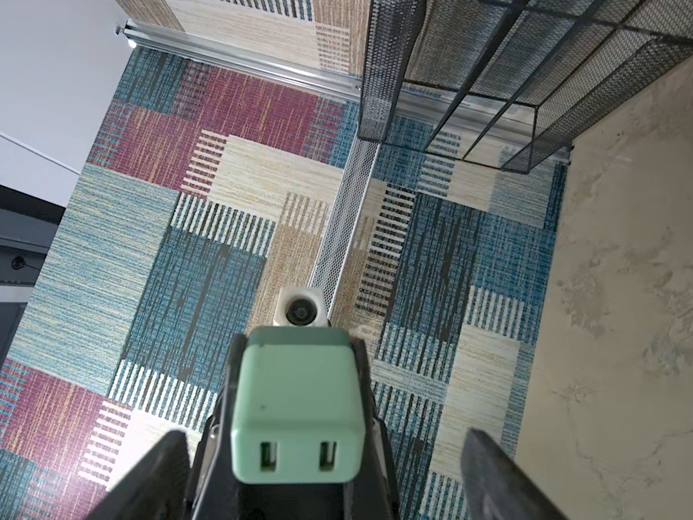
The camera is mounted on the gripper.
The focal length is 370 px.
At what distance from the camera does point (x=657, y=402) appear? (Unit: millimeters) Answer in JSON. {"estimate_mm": 397}
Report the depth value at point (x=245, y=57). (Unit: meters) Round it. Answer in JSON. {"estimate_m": 0.76}
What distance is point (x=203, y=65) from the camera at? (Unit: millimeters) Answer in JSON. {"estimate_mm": 781}
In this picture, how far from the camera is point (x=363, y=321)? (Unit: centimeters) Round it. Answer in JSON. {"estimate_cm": 72}
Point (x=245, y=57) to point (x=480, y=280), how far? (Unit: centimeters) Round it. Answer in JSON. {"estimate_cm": 64}
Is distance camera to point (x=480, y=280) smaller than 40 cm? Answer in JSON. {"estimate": false}
